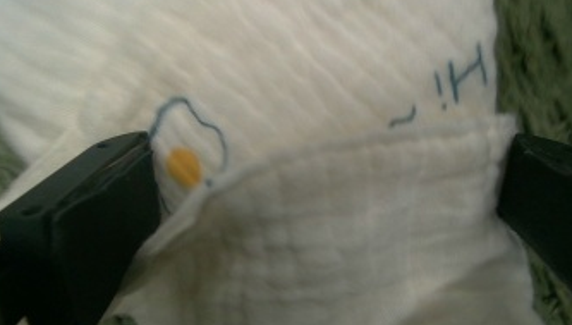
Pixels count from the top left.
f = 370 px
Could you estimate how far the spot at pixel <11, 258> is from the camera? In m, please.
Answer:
Depth: 0.064 m.
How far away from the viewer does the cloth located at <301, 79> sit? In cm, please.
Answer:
Approximately 9.0 cm.
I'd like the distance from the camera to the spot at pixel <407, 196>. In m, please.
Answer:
0.089 m from the camera.
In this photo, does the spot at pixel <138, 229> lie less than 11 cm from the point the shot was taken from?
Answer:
yes
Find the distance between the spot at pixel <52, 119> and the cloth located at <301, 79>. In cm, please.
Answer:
Roughly 6.4 cm in a straight line.
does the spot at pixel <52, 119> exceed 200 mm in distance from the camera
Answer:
no
